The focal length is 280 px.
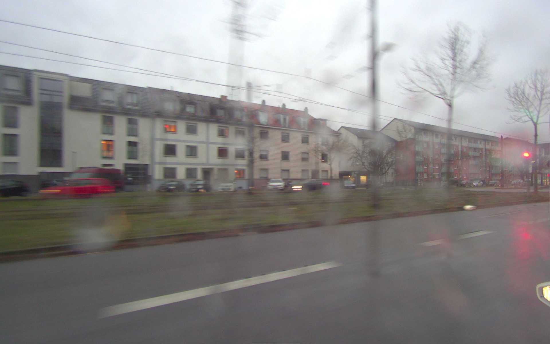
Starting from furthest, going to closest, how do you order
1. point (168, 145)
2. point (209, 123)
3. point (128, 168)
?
point (128, 168) > point (209, 123) > point (168, 145)

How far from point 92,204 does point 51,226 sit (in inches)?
242

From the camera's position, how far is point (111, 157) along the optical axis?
34237 millimetres

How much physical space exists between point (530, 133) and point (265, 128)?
107 ft

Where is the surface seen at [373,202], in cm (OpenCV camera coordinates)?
(378, 108, 1104)

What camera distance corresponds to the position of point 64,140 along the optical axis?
104ft

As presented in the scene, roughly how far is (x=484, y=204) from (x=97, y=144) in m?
37.5

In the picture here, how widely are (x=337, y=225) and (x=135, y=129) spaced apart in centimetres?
3429

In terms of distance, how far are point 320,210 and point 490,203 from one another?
10363mm

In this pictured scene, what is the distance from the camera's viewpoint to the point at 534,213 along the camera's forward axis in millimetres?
11280

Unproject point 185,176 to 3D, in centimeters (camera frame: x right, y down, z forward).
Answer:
(-1267, 30, 3887)

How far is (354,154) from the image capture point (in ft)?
213

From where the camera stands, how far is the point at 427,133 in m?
77.2

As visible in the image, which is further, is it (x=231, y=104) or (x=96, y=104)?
(x=96, y=104)

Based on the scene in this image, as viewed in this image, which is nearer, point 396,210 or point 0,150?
point 396,210

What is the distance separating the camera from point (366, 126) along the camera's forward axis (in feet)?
37.7

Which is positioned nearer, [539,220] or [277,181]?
[539,220]

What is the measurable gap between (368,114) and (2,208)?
14.3 metres

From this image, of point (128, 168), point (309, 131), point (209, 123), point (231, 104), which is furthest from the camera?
point (309, 131)

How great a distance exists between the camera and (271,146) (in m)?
46.5

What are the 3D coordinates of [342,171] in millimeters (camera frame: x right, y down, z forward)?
(16996, -636, 73644)

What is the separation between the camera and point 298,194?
19260 mm

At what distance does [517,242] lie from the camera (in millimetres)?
6420
